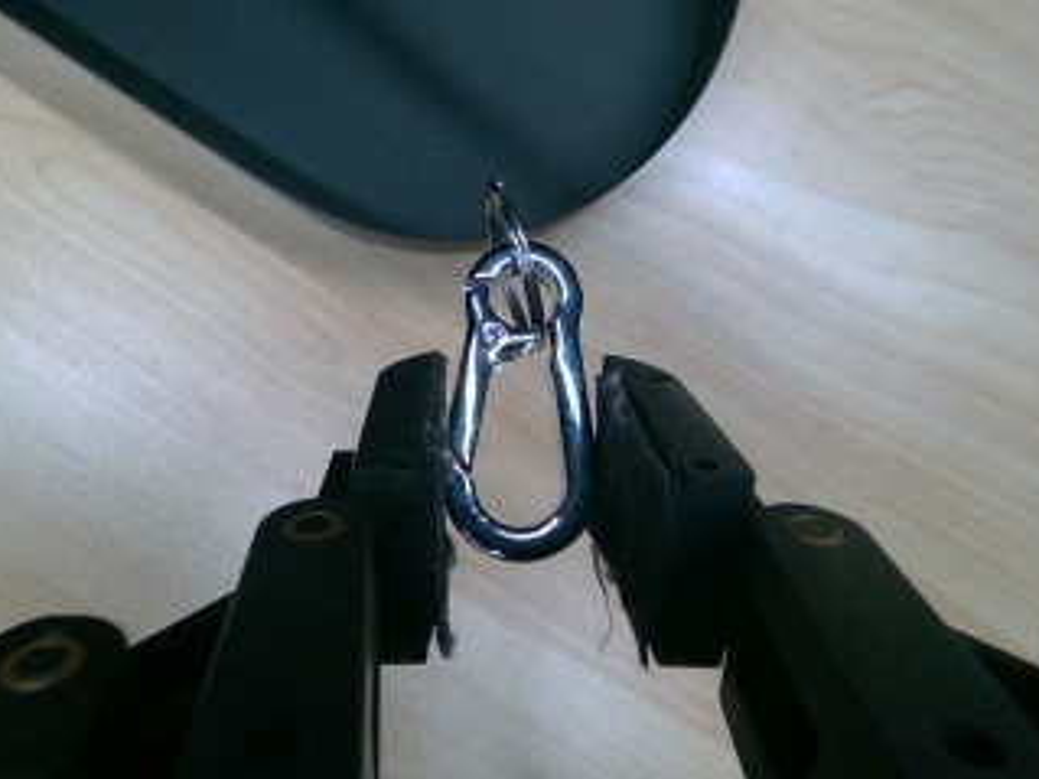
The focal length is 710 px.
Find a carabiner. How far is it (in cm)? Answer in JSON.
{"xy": [503, 340], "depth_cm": 8.4}
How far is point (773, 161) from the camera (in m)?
0.21
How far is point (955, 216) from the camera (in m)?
0.21
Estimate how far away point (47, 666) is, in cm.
5.7
